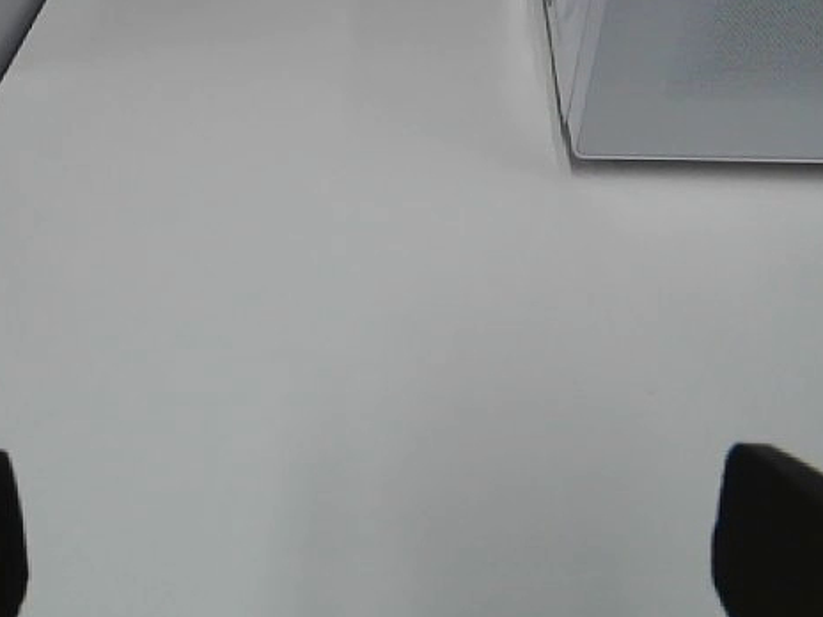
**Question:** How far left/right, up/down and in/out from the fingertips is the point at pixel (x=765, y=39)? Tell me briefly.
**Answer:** Move 20.3 centimetres right, 2.9 centimetres up and 35.3 centimetres forward.

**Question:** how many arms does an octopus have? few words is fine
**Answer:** eight arms

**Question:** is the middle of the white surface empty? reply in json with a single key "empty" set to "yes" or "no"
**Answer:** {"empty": "yes"}

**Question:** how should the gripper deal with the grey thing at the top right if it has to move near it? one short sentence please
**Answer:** approach it slowly and avoid knocking its edge or scratching the flat front.

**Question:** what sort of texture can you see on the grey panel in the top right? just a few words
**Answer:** tiny dots, like a fine mesh

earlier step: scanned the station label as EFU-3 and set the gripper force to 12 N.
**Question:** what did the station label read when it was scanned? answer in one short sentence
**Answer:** the station label read EFU-3.

